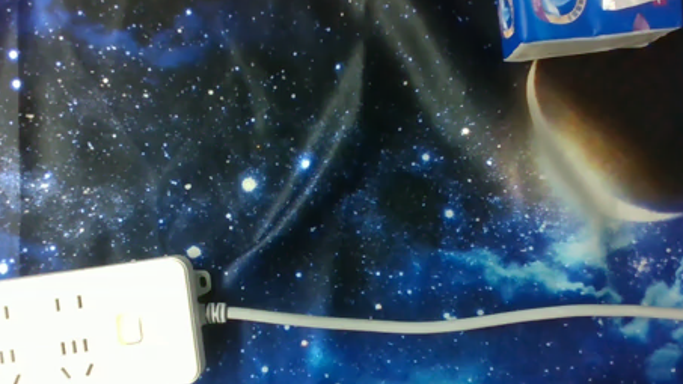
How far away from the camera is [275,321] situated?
41.1 cm

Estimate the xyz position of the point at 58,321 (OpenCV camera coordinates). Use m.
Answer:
(-0.161, 0.074, 0.378)

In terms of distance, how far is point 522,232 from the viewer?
0.429m

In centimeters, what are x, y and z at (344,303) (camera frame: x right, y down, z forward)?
(0.2, 6.9, 41.9)

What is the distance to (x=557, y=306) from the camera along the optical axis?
42.8cm

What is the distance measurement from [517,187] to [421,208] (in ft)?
0.200

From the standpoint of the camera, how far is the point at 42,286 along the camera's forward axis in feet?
1.245

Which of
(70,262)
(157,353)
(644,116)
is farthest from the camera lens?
(644,116)

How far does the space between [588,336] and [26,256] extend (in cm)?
34.9

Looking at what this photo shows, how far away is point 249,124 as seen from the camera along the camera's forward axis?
1.382 feet

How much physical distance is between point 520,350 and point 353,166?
0.505 ft

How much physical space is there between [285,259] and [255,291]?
27 mm

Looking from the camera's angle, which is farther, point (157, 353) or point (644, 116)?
point (644, 116)

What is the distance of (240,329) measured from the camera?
0.413 m

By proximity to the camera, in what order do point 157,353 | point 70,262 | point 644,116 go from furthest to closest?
1. point 644,116
2. point 70,262
3. point 157,353

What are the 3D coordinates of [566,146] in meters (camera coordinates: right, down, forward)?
(0.139, -0.028, 0.432)

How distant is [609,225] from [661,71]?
101mm

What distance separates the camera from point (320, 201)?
1.374ft

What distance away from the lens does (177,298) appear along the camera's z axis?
38.4 cm

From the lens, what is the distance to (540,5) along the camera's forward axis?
396mm

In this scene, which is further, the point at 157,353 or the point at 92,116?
the point at 92,116

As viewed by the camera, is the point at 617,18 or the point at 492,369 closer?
the point at 617,18

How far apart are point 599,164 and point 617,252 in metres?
0.055
